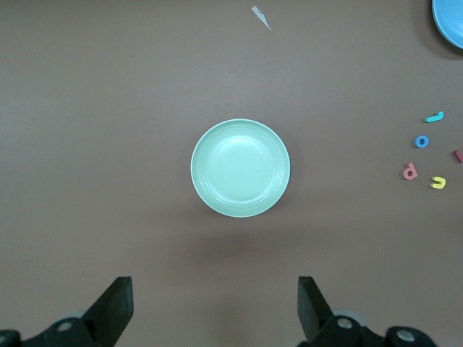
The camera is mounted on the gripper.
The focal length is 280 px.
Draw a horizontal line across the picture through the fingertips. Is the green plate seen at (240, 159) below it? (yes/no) no
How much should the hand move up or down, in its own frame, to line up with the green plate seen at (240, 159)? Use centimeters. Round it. 6 up
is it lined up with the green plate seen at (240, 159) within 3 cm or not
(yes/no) no
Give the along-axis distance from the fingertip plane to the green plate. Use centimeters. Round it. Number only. 42
